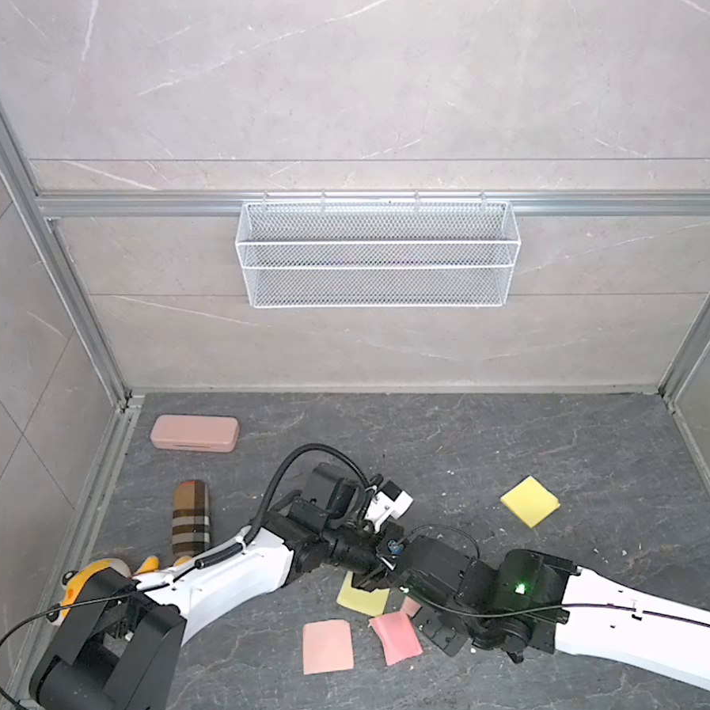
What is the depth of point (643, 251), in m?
1.024
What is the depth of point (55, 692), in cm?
46.1
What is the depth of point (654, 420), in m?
1.199
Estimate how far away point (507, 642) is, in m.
0.511
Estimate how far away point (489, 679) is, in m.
0.858
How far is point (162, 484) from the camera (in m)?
1.086
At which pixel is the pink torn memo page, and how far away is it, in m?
(327, 643), 0.889 m
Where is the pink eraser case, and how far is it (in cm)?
(217, 434), 113.2 cm
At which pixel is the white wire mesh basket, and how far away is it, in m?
(417, 261), 0.902 m
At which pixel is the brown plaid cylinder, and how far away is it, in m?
(191, 500), 1.020 m
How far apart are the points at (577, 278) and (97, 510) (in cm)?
98.7
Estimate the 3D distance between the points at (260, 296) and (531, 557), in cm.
65.8
